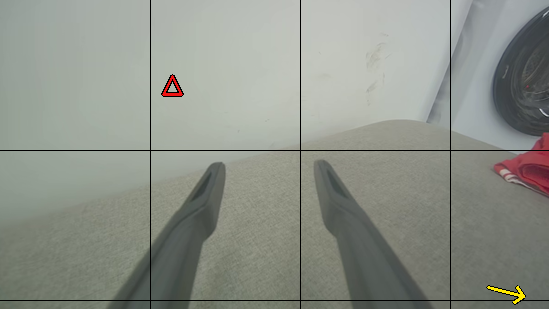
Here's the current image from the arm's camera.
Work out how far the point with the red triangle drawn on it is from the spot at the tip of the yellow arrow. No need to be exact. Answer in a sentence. It's about 47 centimetres.
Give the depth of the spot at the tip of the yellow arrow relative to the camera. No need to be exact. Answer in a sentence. It's roughly 14 centimetres from the lens.
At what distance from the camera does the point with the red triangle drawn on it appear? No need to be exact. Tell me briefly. Estimated at 37 centimetres.
